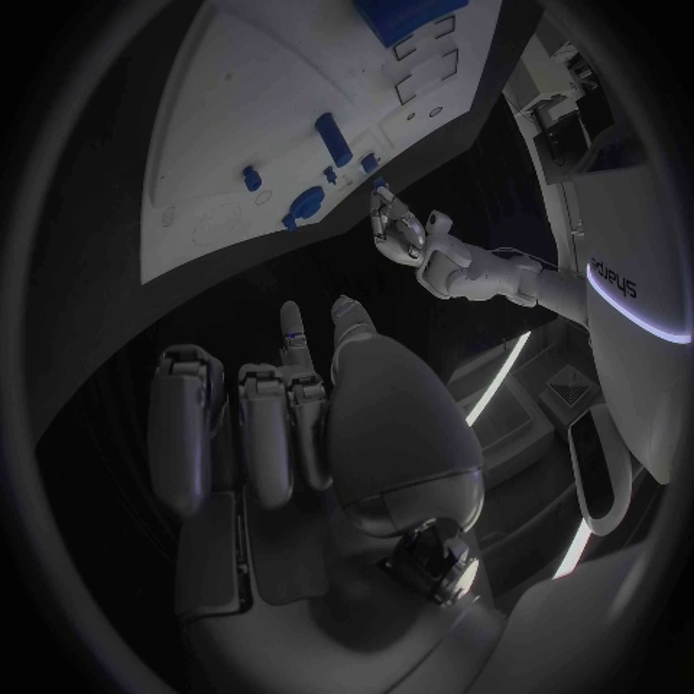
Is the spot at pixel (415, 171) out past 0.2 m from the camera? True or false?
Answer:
True.
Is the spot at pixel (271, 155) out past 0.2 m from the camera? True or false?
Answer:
False.
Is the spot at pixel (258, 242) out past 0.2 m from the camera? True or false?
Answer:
True.
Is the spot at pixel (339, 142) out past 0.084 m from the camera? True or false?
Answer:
True.
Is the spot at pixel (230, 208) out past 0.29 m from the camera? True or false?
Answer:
False.
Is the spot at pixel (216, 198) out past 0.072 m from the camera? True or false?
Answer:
True.
